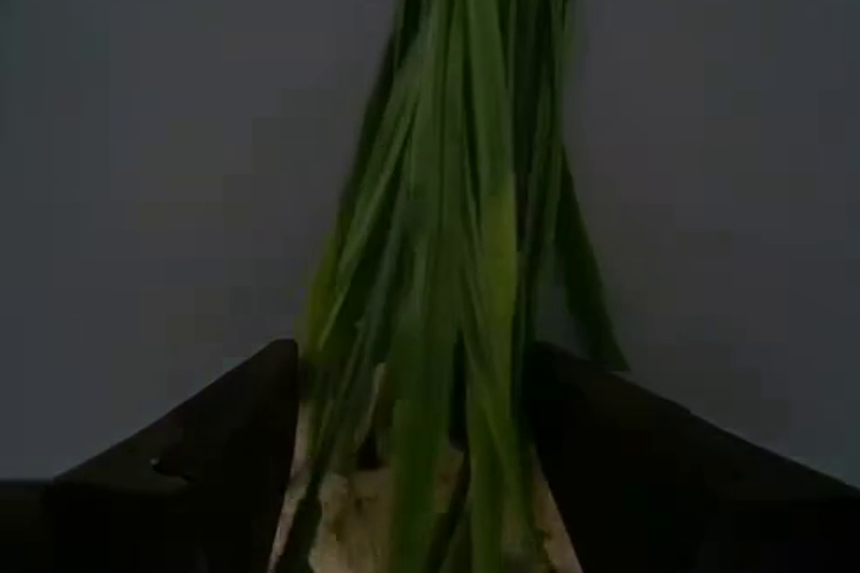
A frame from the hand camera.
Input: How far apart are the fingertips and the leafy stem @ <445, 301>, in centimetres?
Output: approx. 1.8 centimetres
